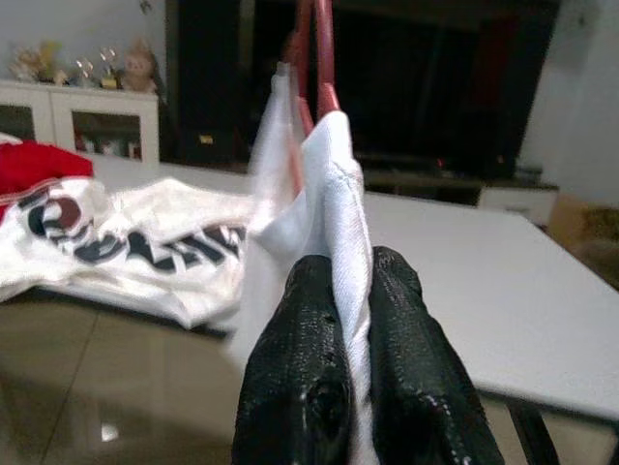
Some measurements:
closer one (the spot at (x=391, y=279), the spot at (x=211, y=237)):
The spot at (x=391, y=279).
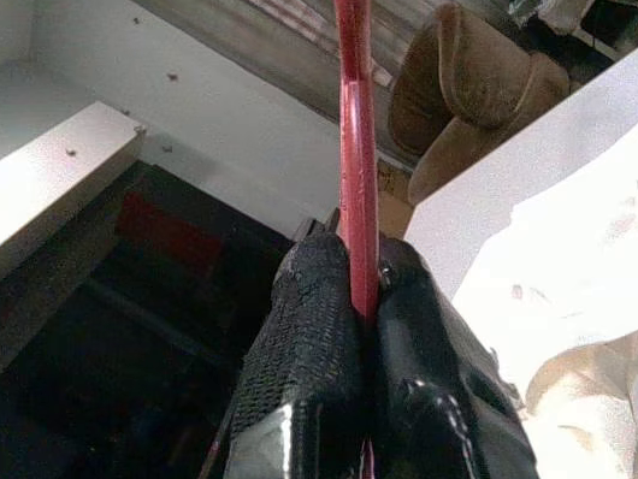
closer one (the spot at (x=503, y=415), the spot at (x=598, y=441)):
The spot at (x=503, y=415).
